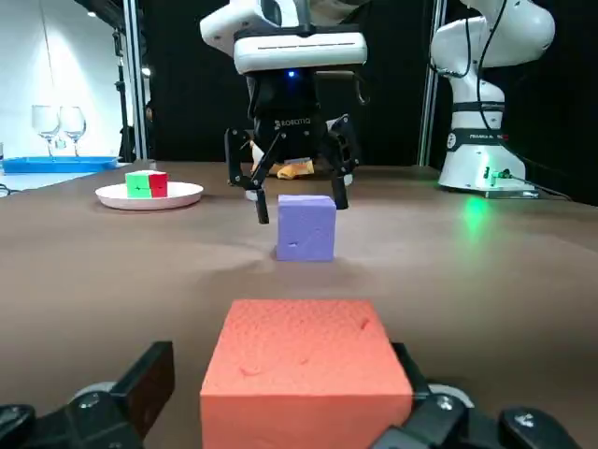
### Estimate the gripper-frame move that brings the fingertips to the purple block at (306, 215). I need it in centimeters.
right: 1 / up: 4 / forward: 22

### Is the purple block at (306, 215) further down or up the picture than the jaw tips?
up

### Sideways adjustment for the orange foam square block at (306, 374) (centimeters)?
right: 1

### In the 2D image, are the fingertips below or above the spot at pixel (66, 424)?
above

